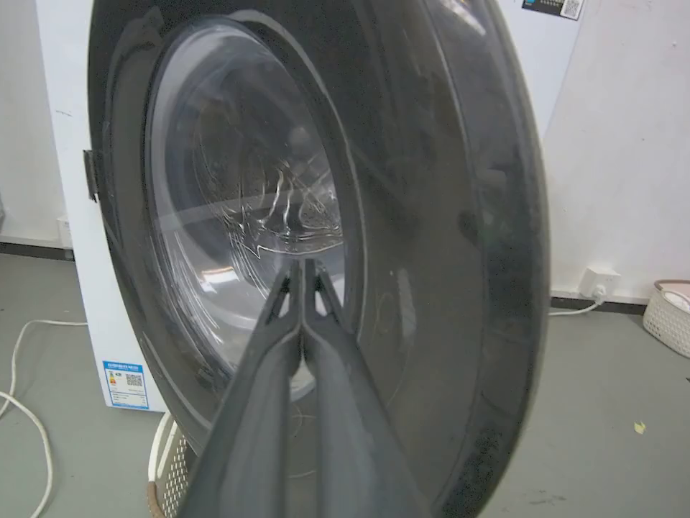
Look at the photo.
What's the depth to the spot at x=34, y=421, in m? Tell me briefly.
Looking through the camera, the spot at x=34, y=421 is about 0.579 m away.
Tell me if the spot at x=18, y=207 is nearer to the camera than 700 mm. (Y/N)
N
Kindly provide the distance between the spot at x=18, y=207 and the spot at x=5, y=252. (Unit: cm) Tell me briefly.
Measured in 3D, the distance from the spot at x=18, y=207 to the spot at x=5, y=252 is 19.2 cm.
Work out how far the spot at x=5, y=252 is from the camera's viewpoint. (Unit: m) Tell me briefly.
Seen from the camera, the spot at x=5, y=252 lies at a depth of 1.047 m.
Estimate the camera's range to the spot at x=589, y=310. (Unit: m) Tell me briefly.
The distance from the camera to the spot at x=589, y=310 is 1.244 m.
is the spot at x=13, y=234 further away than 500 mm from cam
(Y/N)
Y
